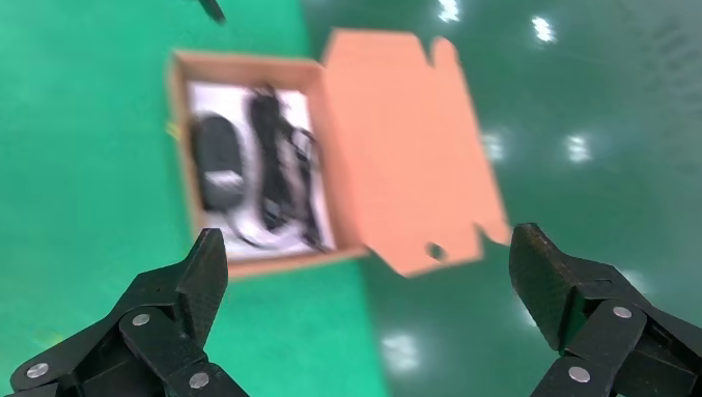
From the camera, point 476,195 is more distant than point 152,287 by fifty-three centimetres.
Between point 195,13 and point 152,137, the one that comes first in depth is point 152,137.
From the viewpoint of this photo, point 236,228 is fifty centimetres away.
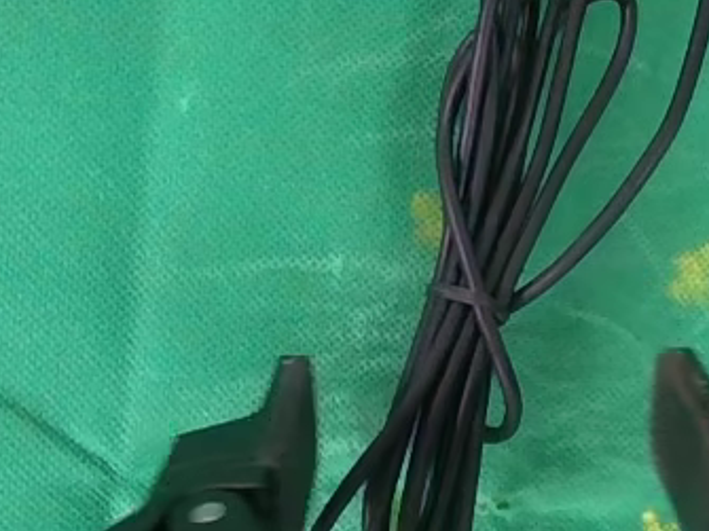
From the viewpoint of this photo, point 642,322 is nineteen centimetres away.
